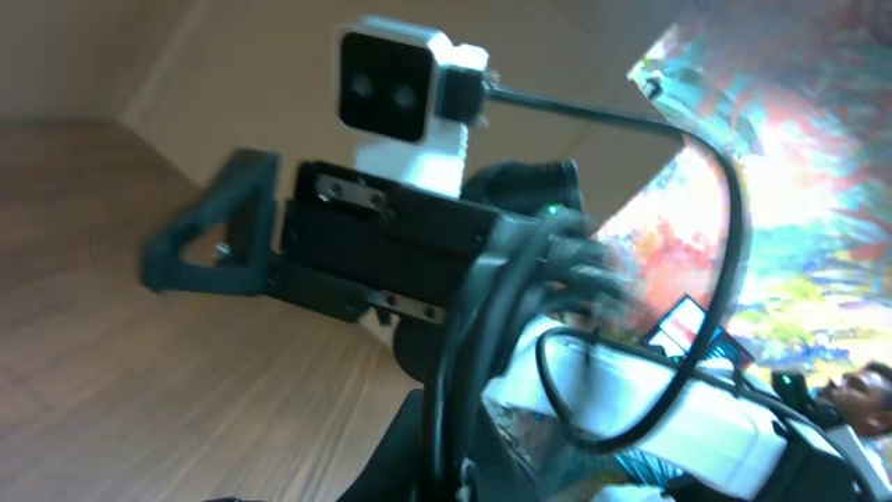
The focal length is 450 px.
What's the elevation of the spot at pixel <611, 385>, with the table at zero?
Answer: Its height is 398 millimeters.
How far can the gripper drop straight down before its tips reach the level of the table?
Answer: The drop is 414 millimeters.
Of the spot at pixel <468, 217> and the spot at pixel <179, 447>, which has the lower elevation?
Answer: It's the spot at pixel <179, 447>.
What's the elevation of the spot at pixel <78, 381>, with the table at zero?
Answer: It's 0 millimeters up.
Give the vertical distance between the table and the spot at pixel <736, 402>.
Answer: It's 442 millimeters up.
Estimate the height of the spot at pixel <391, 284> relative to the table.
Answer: It's 379 millimeters up.
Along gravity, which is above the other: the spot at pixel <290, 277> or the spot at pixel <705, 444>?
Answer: The spot at pixel <705, 444> is higher.
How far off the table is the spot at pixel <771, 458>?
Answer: Its height is 433 millimeters.
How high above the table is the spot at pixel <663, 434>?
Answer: It's 397 millimeters up.
